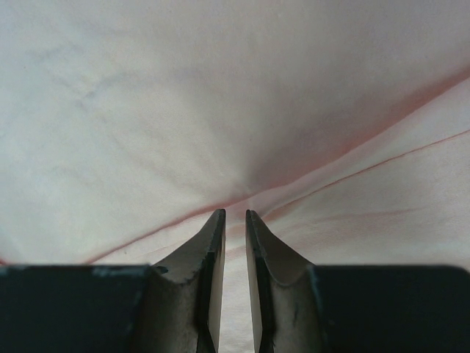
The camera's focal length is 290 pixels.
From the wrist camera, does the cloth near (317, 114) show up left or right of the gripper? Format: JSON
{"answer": "right"}

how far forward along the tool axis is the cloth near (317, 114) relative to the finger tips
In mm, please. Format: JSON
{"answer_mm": 27}

